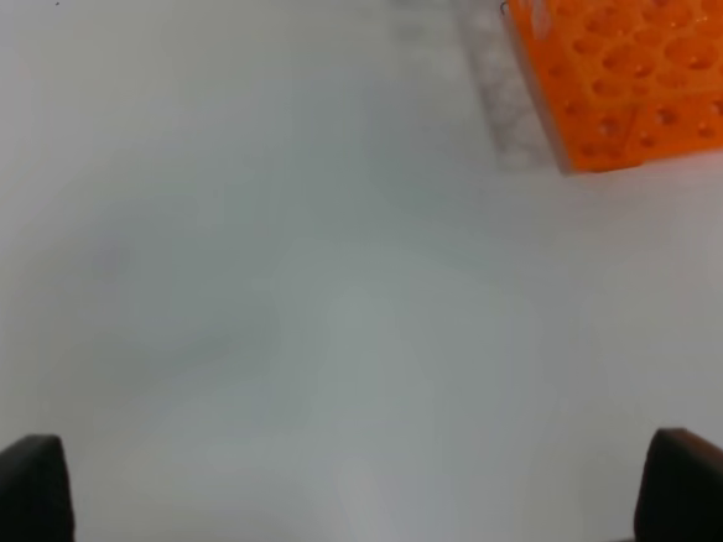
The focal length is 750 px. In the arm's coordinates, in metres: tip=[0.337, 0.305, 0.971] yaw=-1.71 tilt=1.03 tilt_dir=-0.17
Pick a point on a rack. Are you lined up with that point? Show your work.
Rack: pixel (628, 74)
Going straight down, the gripper lands: below the image
Offset right in the image ≈ 0.146 m
Offset up in the image ≈ 0.261 m
Image right, in the arm's axes = (cos(yaw), sin(yaw)) = (cos(-1.71), sin(-1.71)) = (-0.139, -0.990)
Image up, in the arm's axes = (-sin(yaw), cos(yaw)) = (0.990, -0.139)
Move = offset right × image right + offset up × image up = 0.146 × (-0.139, -0.990) + 0.261 × (0.990, -0.139) = (0.238, -0.181) m
Target = tip + move = (0.337, 0.305) + (0.238, -0.181) = (0.575, 0.124) m
Distance to move = √(0.238² + (-0.181)²) = 0.299 m
Lined up (within 0.02 m)? 0.299 ≥ 0.02, so no
